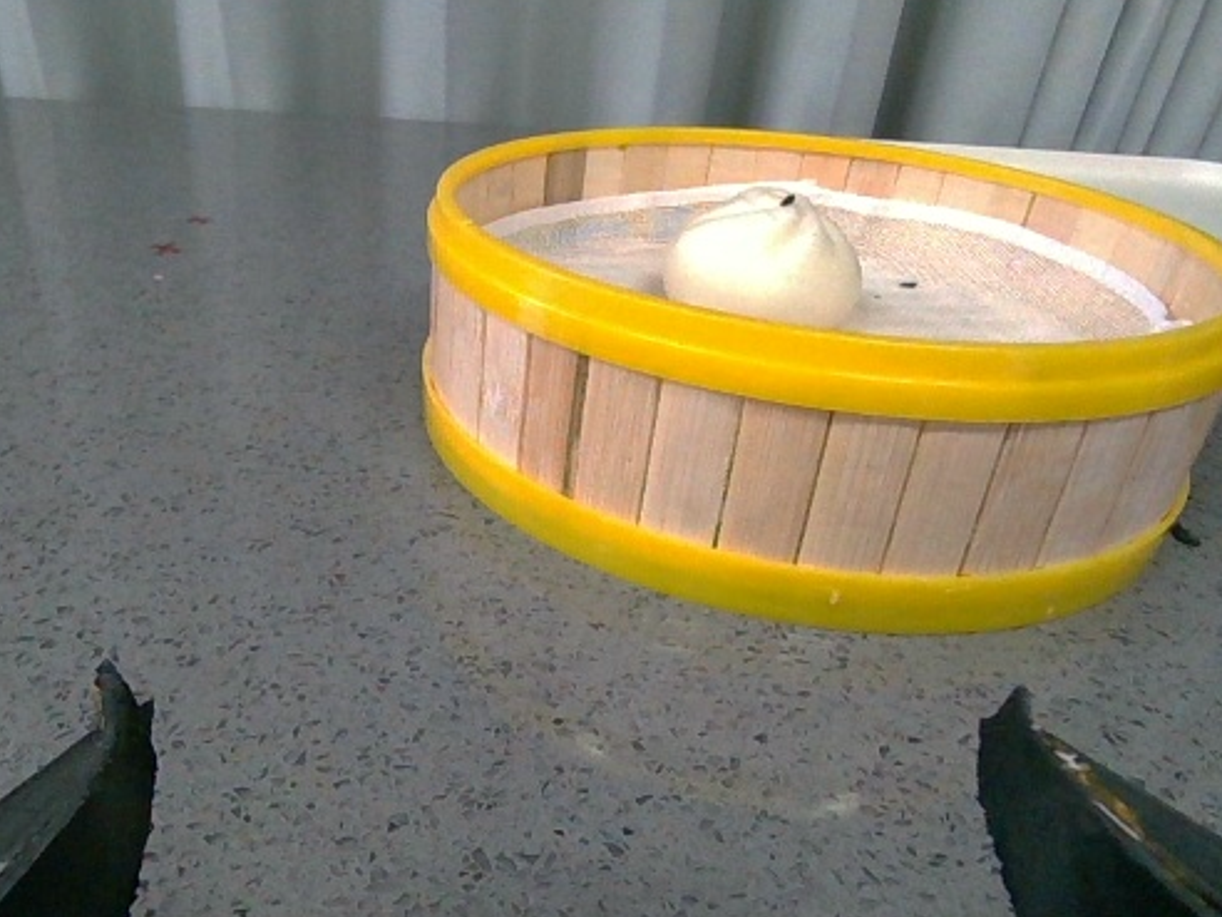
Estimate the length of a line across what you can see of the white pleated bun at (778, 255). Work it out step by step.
True size: about 5.5 cm
Edges: (666, 255), (855, 255)
Size in pixels = 855 - 666 = 189 px
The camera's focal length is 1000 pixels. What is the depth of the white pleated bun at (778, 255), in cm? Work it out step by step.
Depth = focal length * true size / size in pixels = 1000 * 5.5 / 189 = 29.1 cm
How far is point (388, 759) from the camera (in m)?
0.18
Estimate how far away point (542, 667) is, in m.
0.21
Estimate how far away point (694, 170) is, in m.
0.38
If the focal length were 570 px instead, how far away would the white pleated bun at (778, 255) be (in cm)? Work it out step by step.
Depth = focal length * true size / size in pixels = 570 * 5.5 / 189 = 16.6 cm
